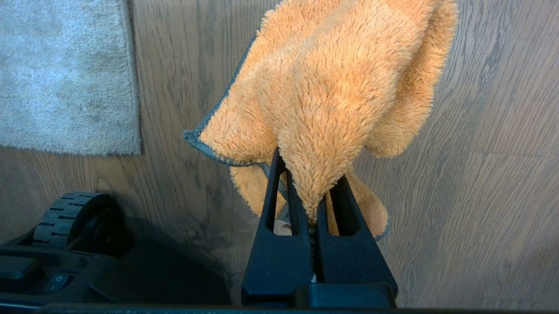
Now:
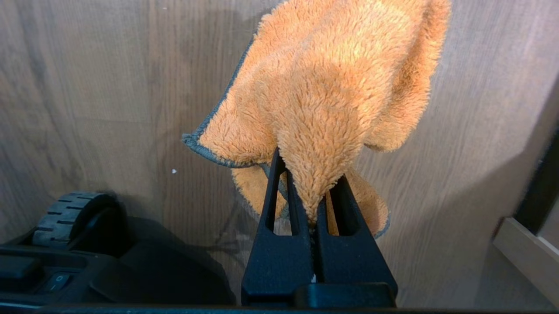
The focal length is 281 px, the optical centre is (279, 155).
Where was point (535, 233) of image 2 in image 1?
out of view
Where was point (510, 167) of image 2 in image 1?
out of view
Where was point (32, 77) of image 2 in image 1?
[197, 98]
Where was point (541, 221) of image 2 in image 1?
out of view
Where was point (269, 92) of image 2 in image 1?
moved
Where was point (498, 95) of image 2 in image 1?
out of view
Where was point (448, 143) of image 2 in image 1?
out of view
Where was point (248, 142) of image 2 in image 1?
moved
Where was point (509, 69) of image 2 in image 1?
out of view
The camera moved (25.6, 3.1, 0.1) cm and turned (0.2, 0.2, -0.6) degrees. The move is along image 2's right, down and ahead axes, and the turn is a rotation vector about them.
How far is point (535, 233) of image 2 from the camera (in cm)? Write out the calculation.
Match in image 1: out of view, so can't triangulate
Depth by eye ≈ 43.8 cm
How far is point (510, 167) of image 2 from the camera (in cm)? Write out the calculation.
Match in image 1: out of view, so can't triangulate
Depth by eye ≈ 46.0 cm
